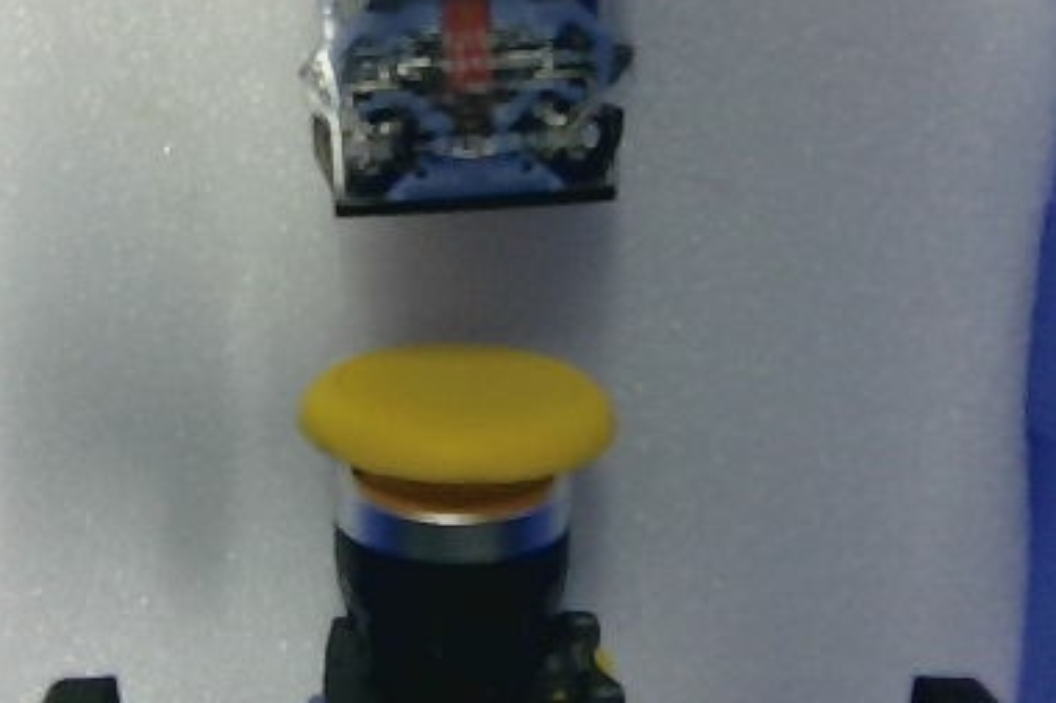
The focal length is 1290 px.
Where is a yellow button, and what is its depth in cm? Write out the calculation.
Location: (434, 409)
Edge pixels: (301, 414), (612, 414)
Span in the image = 612 - 301 = 311 px
Physical span ~ 3.9 cm
Distance = focal length * physical span / span in the image = 1290 * 3.9 / 311 = 16.2 cm
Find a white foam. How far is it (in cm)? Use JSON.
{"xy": [90, 276], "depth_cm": 17.5}
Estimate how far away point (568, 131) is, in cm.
14.4
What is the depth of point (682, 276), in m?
0.176
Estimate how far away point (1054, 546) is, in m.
0.175
